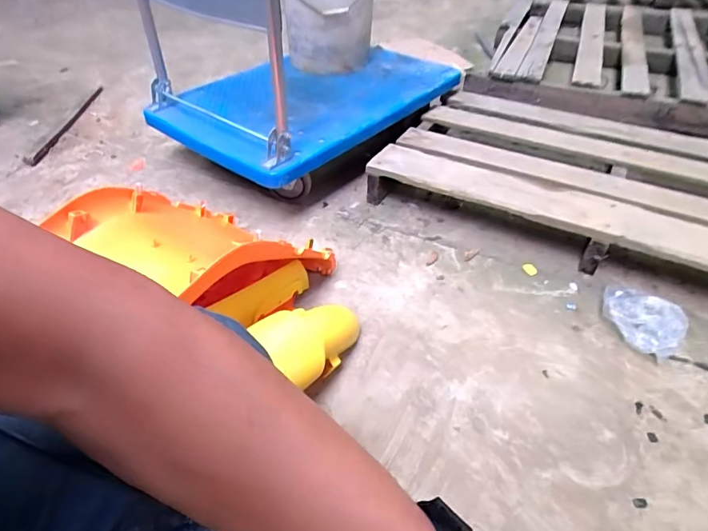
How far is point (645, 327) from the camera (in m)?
0.876
